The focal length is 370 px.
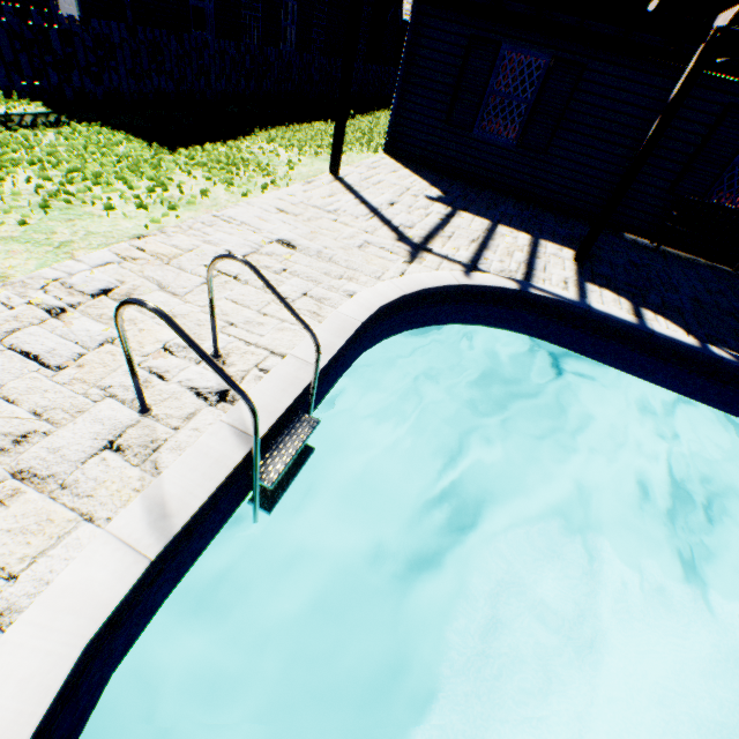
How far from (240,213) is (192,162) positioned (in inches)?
89.0

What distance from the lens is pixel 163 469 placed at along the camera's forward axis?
7.12ft

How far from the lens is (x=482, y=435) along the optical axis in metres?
6.36

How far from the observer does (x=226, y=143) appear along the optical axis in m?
7.40

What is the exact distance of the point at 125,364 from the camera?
2.69 meters

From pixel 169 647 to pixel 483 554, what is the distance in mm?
3662

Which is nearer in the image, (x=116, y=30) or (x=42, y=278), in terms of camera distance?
(x=42, y=278)

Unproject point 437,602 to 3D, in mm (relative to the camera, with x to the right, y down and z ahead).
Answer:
(782, 2693, 4277)

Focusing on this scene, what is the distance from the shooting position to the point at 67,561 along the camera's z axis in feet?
5.73

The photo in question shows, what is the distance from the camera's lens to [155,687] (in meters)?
2.66

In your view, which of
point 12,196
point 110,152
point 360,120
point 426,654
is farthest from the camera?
point 360,120

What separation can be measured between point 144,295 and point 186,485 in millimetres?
2059

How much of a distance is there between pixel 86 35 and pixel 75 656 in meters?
9.87

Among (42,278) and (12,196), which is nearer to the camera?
(42,278)

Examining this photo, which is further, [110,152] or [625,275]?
[625,275]

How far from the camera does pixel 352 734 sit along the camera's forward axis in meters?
3.33

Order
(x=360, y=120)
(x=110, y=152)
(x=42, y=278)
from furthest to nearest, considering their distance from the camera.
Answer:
(x=360, y=120), (x=110, y=152), (x=42, y=278)

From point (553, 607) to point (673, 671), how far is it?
4.61ft

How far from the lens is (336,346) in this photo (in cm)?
327

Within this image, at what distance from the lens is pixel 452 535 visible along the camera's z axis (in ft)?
16.1

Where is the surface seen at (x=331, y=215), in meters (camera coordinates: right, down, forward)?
(-0.57, -2.35, 5.64)

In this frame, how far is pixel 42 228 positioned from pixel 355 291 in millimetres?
3342

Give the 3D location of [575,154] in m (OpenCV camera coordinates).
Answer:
(4.51, -4.71, 8.08)
